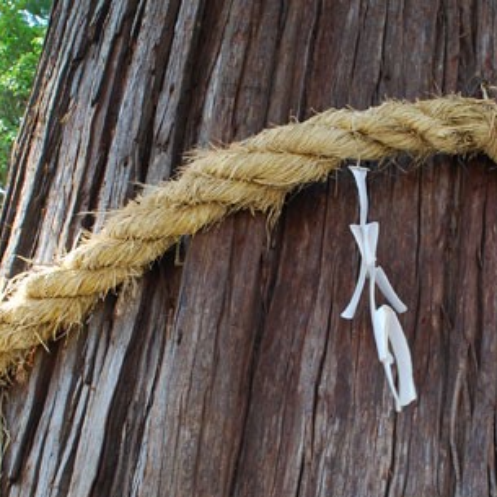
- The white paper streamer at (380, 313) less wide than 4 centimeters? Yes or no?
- no
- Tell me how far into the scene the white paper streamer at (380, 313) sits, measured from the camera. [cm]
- 236.3 centimeters or so.
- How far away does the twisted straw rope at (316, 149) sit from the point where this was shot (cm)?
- It's roughly 247.3 centimeters from the lens.
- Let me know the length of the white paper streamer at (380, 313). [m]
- I'd say 0.409 meters.
